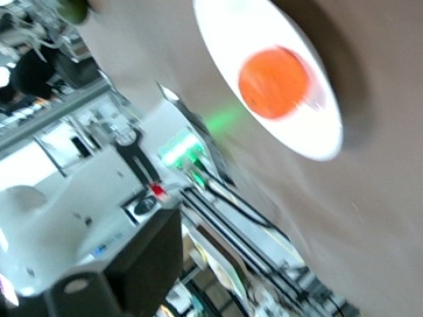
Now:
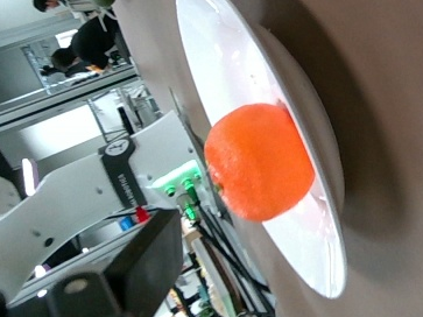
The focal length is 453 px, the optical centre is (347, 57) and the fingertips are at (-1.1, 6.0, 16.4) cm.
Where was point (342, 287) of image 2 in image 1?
[336, 147]
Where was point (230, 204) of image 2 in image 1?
[261, 112]
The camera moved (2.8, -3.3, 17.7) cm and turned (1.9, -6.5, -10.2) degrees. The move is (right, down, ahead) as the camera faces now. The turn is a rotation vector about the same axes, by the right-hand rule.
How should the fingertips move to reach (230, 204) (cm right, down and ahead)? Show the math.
Same point in image 1: (261, 112)
Lens distortion: small
Corrected for the turn = (261, 112) rotated by (-1.9, 6.5, 10.2) degrees = (303, 115)
Parallax in y = 115 - 204 = -89 px
Pixels from centre = 115 - 57 = 58 px
Depth = (focal length · move down - pixels from centre · move ahead) / parallax = (453 · (-3.3) - 58 · 17.7) / (-89) = (-1494.9 - 1026.6) / (-89) = -2521.5 / (-89) = 28.3 cm
Right of the camera = (x - centre x) · depth / focal length = (230 - 347) · 28.3 / 453 = -7.3 cm
Down from the camera = (y - centre y) · depth / focal length = (204 - 57) · 28.3 / 453 = 9.2 cm
Offset = (right, down, depth) - fingertips = (-7.3, 9.2, 28.3) - (-1.1, 6.0, 16.4) = (-6.2, 3.2, 11.9) cm
Between the fingers? no
